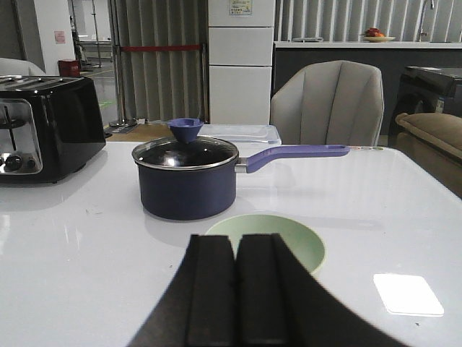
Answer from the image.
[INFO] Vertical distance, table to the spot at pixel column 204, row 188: 5.3 centimetres
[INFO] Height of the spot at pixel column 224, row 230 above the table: 4.8 centimetres
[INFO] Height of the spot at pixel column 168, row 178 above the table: 7.4 centimetres
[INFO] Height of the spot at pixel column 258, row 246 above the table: 21.3 centimetres
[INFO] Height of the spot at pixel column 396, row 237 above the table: 0.0 centimetres
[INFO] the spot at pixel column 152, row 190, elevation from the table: 4.6 centimetres
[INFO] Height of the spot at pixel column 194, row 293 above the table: 21.5 centimetres
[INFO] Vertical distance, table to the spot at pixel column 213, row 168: 8.3 centimetres
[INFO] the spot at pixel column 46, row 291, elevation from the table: 0.0 centimetres
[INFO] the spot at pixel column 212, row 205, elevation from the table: 2.2 centimetres
